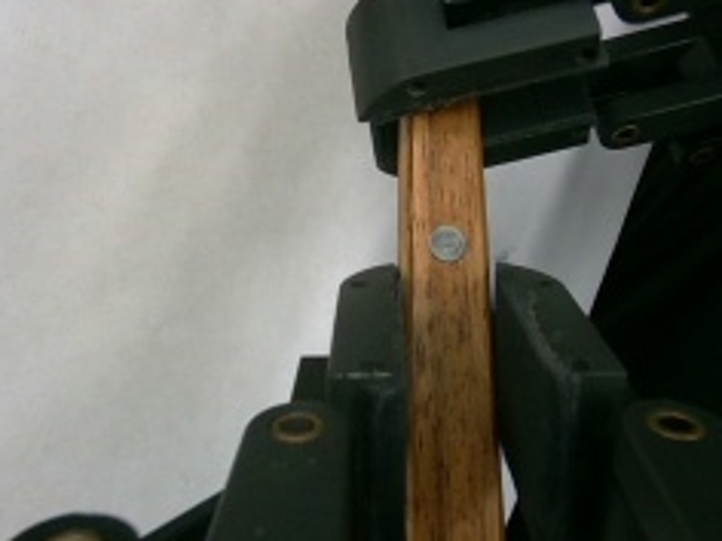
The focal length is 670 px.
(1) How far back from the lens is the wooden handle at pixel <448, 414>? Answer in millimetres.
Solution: roughly 83 mm
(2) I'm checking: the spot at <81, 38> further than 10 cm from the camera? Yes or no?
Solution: yes
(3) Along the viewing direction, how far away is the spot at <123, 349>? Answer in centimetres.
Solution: roughly 16.9 cm
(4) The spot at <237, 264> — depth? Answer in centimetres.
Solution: roughly 17.9 cm
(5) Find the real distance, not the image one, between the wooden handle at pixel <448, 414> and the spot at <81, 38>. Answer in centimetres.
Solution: roughly 16.2 cm
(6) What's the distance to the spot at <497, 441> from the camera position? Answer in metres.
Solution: roughly 0.082 m
